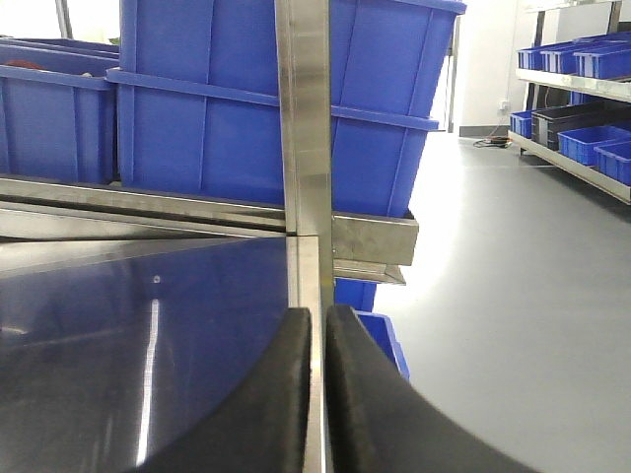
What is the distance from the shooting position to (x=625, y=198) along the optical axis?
2747 mm

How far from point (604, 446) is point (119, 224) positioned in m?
1.37

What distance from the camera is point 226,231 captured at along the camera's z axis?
0.69m

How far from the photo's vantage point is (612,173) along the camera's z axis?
2.86 meters

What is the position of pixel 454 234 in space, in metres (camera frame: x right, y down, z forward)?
(0.780, 0.082, 2.730)

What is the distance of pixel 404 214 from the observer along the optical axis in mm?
760

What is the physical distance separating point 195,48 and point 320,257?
337mm

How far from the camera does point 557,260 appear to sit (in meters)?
2.39

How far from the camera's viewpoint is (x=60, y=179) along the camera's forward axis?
74.0 centimetres

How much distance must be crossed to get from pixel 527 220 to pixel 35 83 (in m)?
2.76

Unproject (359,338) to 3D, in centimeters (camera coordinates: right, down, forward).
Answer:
(0.9, 2.4, 9.8)

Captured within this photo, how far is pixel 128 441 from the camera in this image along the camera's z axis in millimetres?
312

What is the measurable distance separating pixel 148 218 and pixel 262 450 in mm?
679

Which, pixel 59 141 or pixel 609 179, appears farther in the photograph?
pixel 609 179

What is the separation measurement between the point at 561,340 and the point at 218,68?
1.63 metres

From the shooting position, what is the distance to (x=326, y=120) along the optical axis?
610 millimetres

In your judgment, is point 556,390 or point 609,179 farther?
point 609,179

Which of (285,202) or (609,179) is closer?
(285,202)

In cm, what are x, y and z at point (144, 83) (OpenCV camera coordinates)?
(-23.4, -18.8, 67.9)

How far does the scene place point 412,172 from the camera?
734mm

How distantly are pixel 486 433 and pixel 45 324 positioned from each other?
50.57 inches

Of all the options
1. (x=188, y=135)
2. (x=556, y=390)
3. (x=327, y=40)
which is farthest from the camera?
(x=556, y=390)

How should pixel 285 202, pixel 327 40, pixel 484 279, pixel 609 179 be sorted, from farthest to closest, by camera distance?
1. pixel 609 179
2. pixel 484 279
3. pixel 285 202
4. pixel 327 40
